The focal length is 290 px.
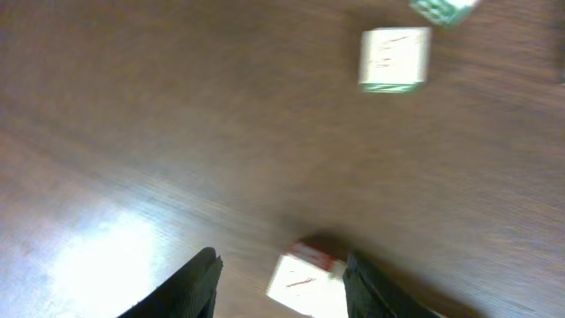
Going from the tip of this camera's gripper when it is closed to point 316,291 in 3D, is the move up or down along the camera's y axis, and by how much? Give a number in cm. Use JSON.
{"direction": "down", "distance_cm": 4.8}

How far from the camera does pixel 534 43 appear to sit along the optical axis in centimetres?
17.1

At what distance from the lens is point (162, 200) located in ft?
0.784

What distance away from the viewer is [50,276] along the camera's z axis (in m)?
0.273

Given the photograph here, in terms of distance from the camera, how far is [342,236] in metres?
0.203

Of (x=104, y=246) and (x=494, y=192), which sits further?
(x=104, y=246)

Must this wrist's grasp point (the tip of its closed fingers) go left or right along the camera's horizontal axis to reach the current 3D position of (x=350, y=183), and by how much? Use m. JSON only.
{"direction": "right", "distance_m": 0.050}

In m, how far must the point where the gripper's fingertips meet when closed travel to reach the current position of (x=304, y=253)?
0.105

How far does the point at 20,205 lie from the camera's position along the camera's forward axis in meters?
0.280

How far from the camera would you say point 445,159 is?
18.5 cm

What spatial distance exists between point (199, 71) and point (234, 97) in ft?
0.120

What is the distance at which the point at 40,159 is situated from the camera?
0.272 m

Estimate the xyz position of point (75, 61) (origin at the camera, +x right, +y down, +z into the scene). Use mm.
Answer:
(-186, -88, 258)

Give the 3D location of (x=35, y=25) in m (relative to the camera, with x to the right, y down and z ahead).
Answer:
(-0.231, -0.126, 0.269)

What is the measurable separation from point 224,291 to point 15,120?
0.264m

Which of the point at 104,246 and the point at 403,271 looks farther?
the point at 104,246

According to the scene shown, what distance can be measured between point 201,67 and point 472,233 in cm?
22.6

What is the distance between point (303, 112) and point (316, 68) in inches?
1.28

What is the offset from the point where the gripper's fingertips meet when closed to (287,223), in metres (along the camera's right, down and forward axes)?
(0.006, 0.013, 0.118)

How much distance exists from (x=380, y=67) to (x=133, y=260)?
24.8 cm

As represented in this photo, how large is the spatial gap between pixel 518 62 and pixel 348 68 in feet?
0.334

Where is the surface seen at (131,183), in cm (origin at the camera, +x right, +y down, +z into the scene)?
(-12.8, 2.2, 24.6)

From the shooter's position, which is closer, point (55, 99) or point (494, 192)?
point (494, 192)

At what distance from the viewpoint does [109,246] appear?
0.254m

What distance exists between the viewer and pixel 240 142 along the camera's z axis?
22.0 cm
